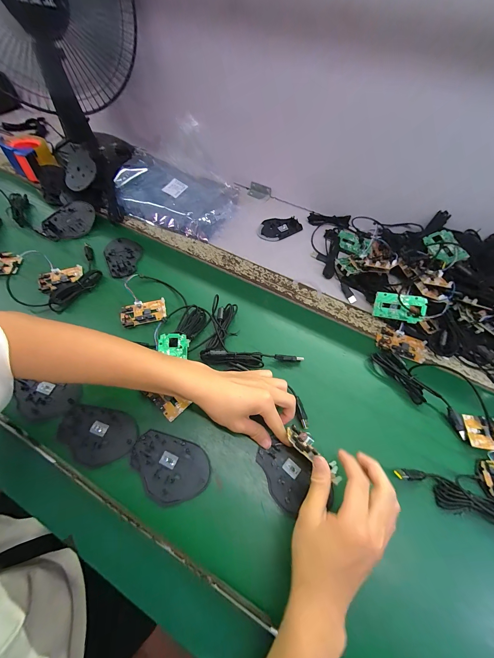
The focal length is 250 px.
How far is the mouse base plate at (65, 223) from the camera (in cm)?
54.4
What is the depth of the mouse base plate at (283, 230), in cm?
57.8
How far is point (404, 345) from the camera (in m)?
0.424
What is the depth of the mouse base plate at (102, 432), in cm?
34.0
